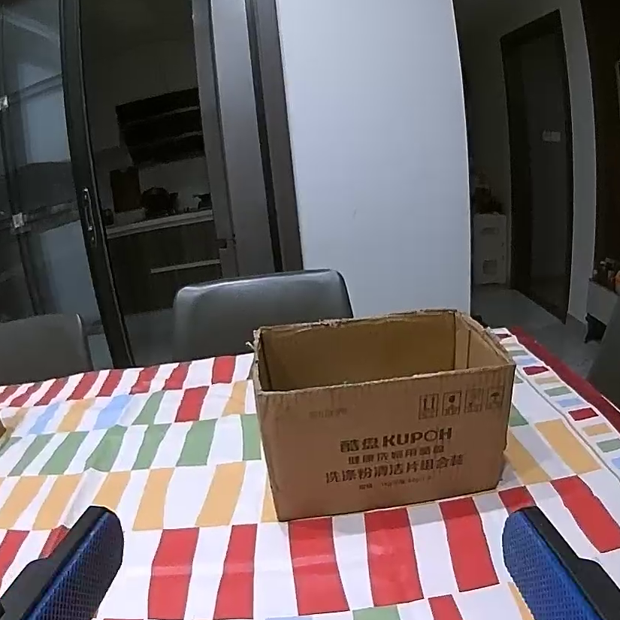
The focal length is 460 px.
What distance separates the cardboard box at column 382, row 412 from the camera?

Around 396 millimetres

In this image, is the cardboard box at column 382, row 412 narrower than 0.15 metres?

No

